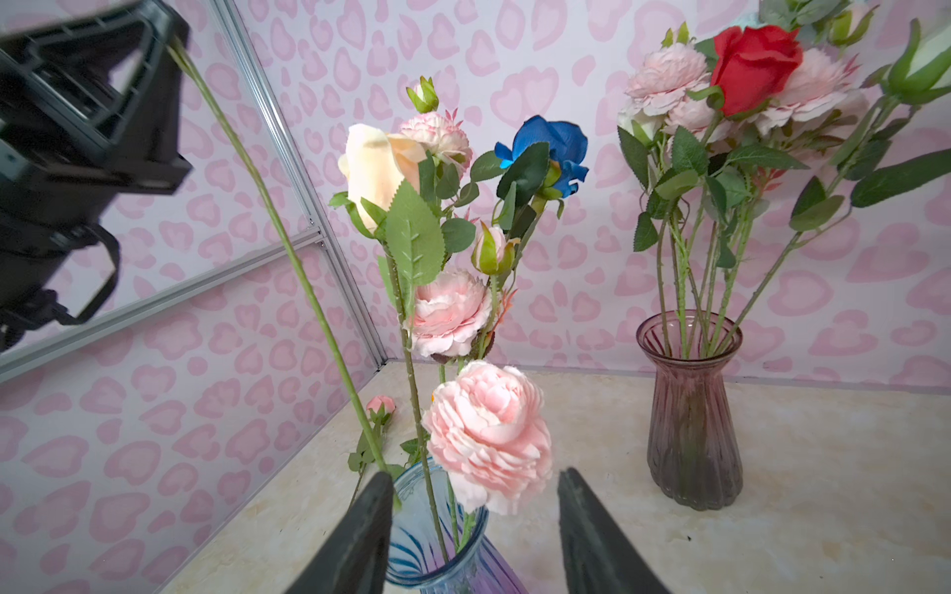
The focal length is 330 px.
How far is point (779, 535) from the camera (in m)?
0.362
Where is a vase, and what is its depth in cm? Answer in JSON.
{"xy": [695, 465], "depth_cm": 38.6}
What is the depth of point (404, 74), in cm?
63.4
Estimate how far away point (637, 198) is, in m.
0.540
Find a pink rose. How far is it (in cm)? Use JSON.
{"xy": [490, 444], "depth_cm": 16.9}
